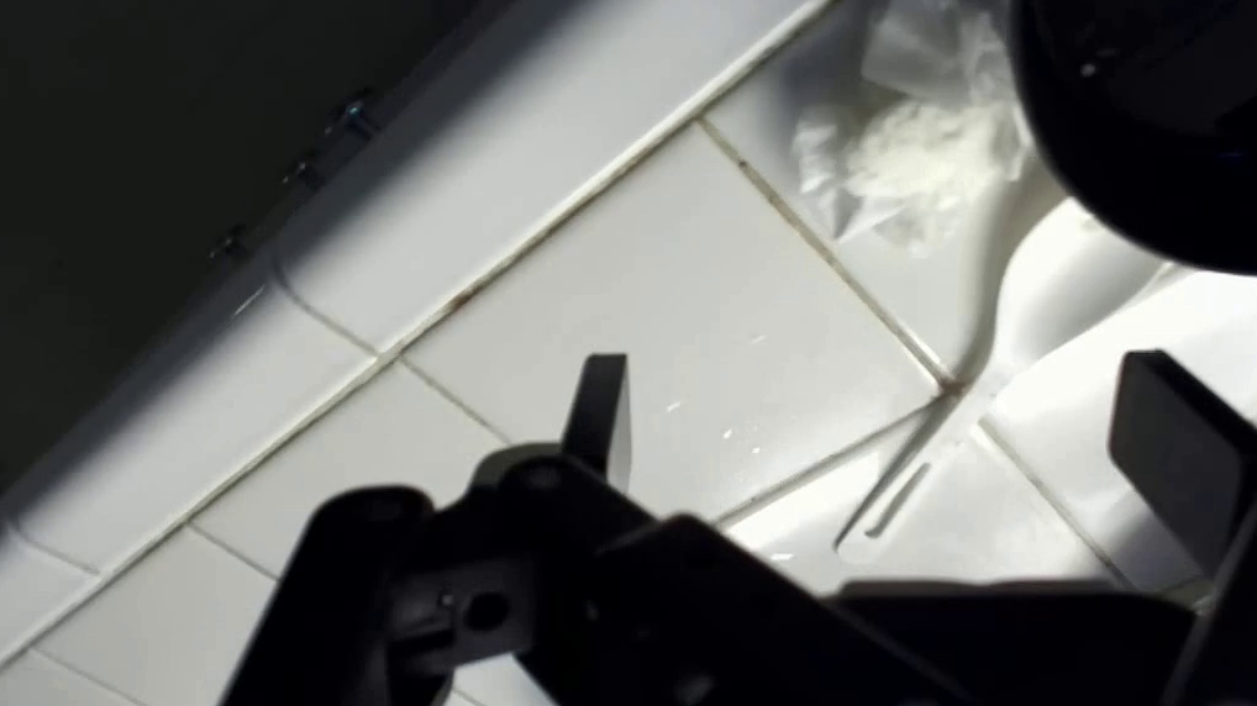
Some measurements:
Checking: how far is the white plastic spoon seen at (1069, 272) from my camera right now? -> 218 millimeters from the camera.
